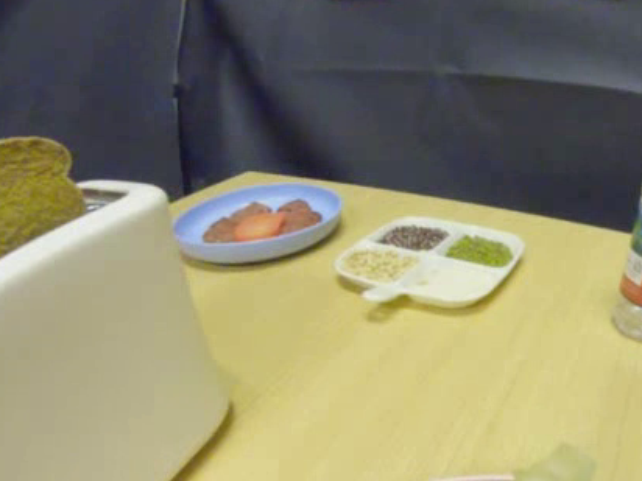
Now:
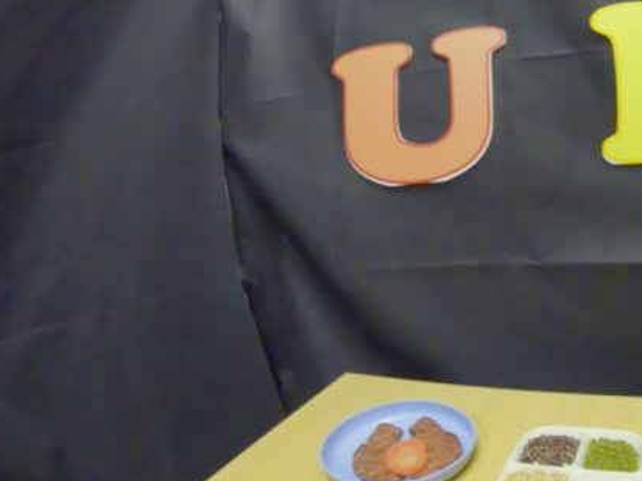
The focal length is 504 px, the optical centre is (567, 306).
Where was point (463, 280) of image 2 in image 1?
[384, 91]
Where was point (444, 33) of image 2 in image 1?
out of view
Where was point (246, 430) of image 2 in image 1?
hidden
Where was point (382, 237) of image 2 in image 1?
[317, 47]
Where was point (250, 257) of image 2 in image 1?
[190, 70]
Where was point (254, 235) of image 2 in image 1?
[200, 49]
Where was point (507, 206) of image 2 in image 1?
[444, 19]
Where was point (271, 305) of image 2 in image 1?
[199, 118]
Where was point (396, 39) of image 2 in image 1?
out of view
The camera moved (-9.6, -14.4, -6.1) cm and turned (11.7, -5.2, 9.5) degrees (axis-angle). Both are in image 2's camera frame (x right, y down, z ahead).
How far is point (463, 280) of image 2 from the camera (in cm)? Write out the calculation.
Match in image 1: (384, 91)
Lens distortion: too large to triangulate
Estimated depth ≈ 83.1 cm
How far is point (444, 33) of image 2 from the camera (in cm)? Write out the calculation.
Match in image 1: out of view, so can't triangulate
Estimated depth ≈ 71.9 cm
